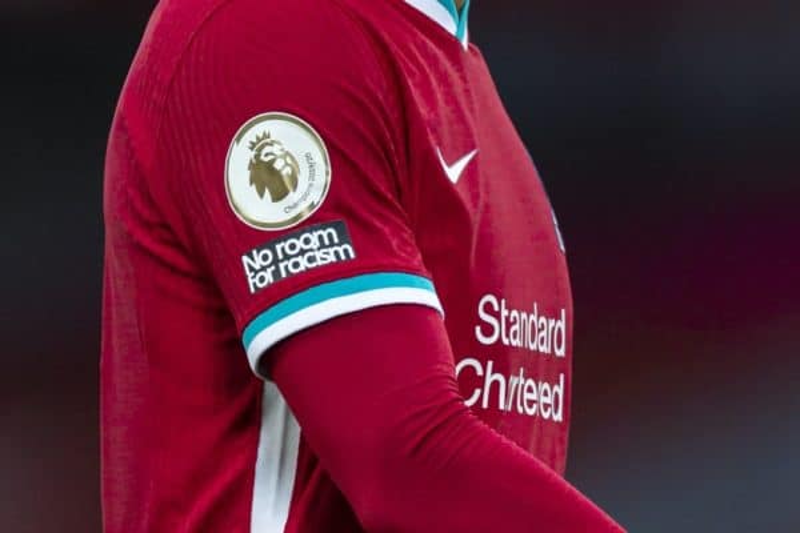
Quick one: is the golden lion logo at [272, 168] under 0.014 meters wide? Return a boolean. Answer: false
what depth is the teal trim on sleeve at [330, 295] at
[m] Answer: ~1.57 meters
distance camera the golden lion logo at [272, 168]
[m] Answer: ~1.59 meters
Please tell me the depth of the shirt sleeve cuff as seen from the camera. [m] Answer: ~1.57 meters
